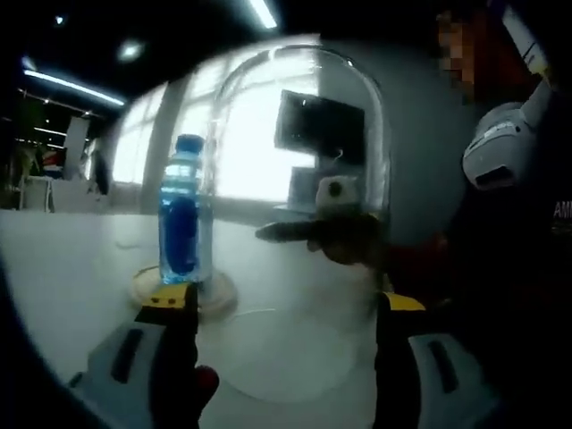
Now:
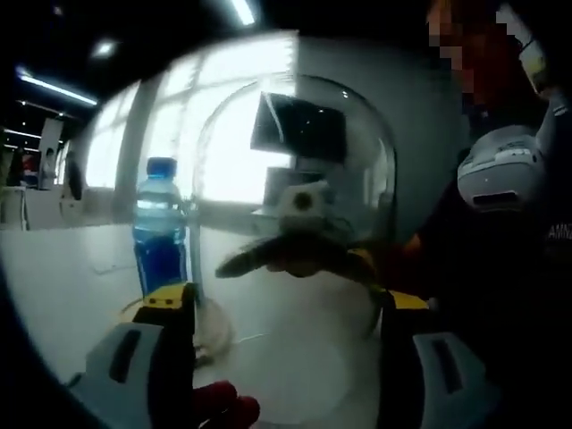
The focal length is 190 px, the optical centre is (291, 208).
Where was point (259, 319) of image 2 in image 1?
[267, 294]
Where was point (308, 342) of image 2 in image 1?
[311, 317]
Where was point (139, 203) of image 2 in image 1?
[168, 170]
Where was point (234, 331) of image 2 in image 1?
[240, 300]
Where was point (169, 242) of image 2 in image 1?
[191, 204]
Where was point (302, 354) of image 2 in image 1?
[302, 326]
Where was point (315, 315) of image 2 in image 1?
[323, 296]
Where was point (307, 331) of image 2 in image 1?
[311, 307]
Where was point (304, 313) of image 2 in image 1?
[312, 293]
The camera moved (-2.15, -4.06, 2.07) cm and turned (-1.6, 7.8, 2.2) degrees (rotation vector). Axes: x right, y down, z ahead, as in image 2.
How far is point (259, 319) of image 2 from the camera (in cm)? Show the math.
Same point in image 1: (267, 294)
Lens distortion: too large to triangulate
Depth ≈ 25.3 cm
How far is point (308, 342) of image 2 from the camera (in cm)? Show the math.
Same point in image 1: (311, 317)
Lens distortion: too large to triangulate
Depth ≈ 20.2 cm
